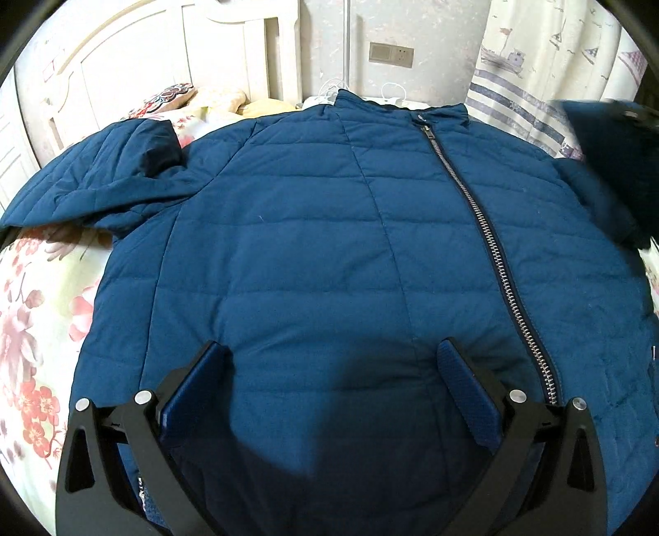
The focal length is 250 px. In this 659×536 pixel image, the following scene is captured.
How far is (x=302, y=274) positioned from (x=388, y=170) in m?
0.105

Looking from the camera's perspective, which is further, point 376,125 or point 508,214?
point 376,125

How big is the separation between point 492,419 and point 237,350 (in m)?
0.104

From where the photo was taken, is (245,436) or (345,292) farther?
(345,292)

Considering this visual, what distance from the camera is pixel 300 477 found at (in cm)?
7.4

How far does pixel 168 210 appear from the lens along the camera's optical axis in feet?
0.483

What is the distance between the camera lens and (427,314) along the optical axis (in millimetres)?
116

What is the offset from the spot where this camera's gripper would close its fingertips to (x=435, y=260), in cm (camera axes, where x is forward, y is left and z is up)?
(0.0, -5.6, 4.1)

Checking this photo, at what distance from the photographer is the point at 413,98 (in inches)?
32.26

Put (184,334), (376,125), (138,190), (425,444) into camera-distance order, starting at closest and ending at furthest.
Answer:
(425,444), (184,334), (138,190), (376,125)

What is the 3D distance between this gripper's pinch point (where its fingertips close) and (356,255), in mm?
45

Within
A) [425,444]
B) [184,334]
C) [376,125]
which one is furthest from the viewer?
[376,125]

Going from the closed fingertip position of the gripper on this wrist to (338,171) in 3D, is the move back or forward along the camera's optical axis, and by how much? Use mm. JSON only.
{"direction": "forward", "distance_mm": 38}

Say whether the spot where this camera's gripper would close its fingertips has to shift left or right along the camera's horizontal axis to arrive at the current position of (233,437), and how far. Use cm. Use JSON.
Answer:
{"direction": "left", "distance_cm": 4.0}

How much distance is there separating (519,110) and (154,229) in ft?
3.052

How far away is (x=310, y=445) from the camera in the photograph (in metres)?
0.082

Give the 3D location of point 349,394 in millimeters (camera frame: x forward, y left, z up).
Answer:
(95, -7, -50)

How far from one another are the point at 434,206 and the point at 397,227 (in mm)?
36

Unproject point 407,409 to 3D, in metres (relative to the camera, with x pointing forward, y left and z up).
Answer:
(0.091, -0.031, -0.057)

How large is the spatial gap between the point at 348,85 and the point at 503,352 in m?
1.005

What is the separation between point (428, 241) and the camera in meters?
0.137

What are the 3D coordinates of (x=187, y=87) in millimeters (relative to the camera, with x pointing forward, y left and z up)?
(569, 480, 606)

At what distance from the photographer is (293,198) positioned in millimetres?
153

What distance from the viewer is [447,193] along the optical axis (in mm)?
161

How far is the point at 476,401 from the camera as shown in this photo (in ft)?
0.231

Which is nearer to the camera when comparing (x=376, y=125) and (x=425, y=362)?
(x=425, y=362)

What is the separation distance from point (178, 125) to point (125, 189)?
0.123m
